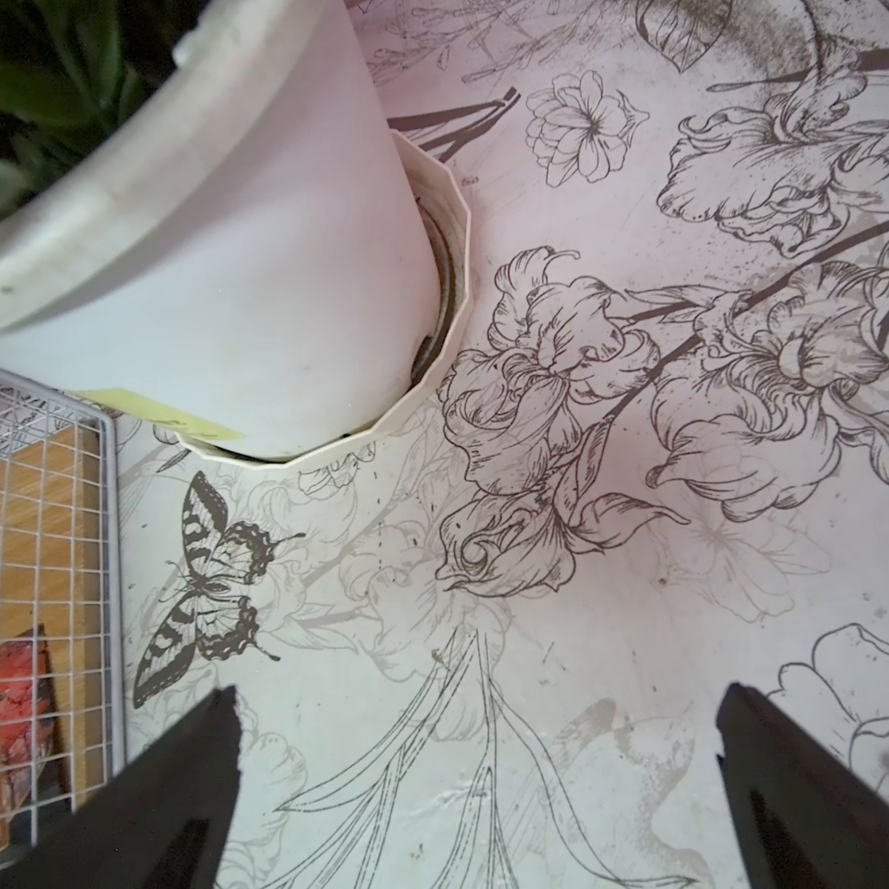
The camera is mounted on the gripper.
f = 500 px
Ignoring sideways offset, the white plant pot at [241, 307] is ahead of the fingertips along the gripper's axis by six centimetres.
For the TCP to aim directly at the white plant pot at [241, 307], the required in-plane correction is six centimetres left and six centimetres up.
